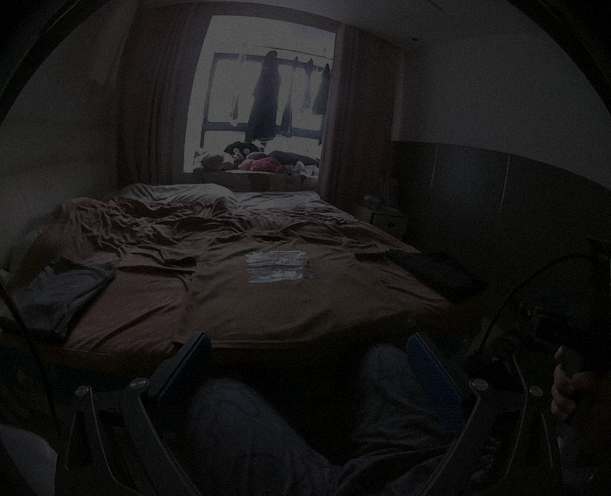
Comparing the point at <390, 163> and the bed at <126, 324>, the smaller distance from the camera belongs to the bed at <126, 324>.
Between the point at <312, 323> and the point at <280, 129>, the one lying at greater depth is the point at <280, 129>.
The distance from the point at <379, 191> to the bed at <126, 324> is 2.32 m.
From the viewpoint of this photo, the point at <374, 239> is 1.05 m away.
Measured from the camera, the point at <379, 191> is 2.22 m away.
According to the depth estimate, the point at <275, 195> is 1.78 m from the camera.
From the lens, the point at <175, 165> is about 1.60 m away.
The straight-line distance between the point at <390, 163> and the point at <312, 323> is 2.24 m.
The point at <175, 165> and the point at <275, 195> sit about 0.91 m from each other.
